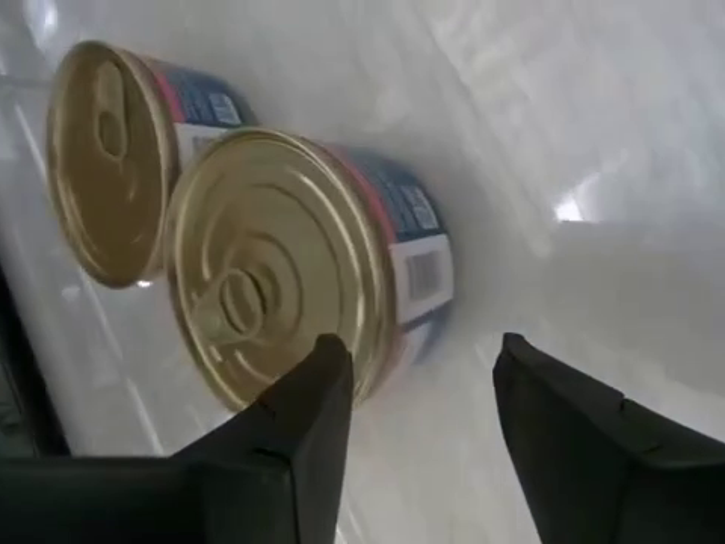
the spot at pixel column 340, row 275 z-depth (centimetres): 12.0
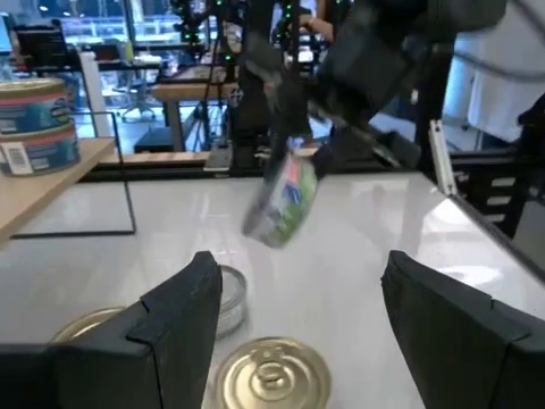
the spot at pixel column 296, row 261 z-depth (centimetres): 48.2
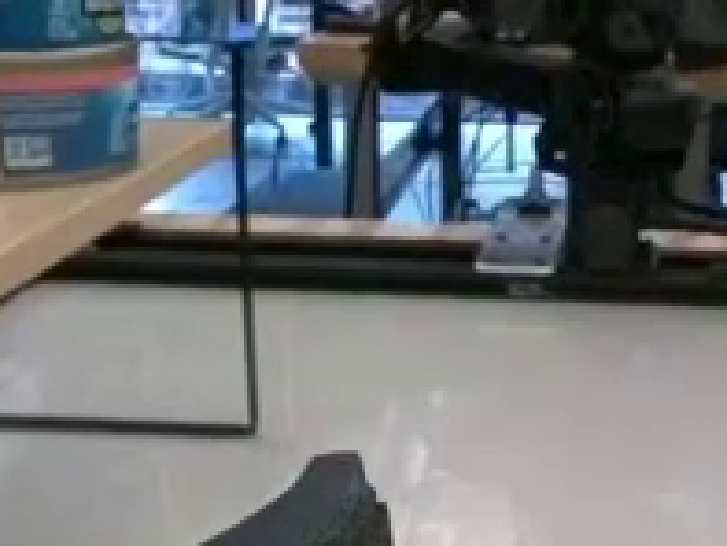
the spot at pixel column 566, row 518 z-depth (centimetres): 40.3
